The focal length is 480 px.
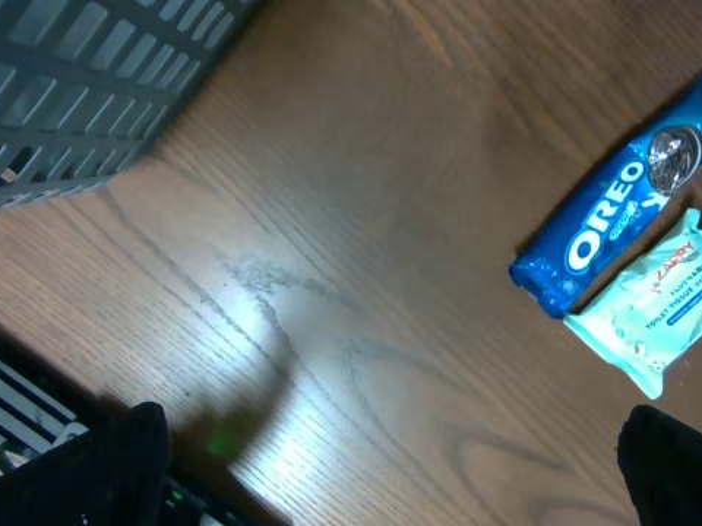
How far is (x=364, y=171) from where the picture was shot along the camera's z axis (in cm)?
35.6

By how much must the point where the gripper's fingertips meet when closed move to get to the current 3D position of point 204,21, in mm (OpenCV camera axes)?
(-89, -170, 177)

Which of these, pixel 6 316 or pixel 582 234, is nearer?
pixel 582 234

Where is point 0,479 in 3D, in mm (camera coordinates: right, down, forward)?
(-48, 30, 69)

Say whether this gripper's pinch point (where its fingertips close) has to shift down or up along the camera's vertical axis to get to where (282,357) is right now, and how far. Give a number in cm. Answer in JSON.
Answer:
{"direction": "down", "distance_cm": 4.1}

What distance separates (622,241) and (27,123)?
0.353 m

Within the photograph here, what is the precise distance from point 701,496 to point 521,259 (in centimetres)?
28.0

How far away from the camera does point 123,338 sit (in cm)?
39.4

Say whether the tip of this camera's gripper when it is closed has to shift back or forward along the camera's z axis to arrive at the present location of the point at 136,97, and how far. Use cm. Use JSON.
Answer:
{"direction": "forward", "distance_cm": 17.7}

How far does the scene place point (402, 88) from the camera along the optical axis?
345mm

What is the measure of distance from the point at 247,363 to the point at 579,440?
276mm

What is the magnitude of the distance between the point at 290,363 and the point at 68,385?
185mm

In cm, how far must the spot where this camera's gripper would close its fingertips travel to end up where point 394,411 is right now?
30.1

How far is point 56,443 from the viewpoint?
38.1 centimetres

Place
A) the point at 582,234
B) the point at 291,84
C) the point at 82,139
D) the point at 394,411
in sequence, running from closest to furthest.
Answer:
1. the point at 82,139
2. the point at 582,234
3. the point at 291,84
4. the point at 394,411

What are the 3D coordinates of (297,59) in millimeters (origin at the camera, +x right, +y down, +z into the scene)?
(-38, -148, 349)

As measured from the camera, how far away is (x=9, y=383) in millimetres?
386

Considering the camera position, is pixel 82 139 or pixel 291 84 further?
pixel 291 84

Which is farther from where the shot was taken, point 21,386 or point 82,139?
point 21,386

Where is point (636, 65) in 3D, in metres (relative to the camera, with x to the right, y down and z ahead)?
(0.207, -0.144, 0.325)

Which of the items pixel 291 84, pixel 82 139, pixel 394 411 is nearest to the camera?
pixel 82 139

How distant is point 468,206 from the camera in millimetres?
352

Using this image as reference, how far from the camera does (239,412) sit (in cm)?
39.4

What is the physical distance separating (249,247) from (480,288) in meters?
0.181

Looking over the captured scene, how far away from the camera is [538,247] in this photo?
332mm

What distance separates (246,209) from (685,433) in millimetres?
331

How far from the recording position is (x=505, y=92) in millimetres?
338
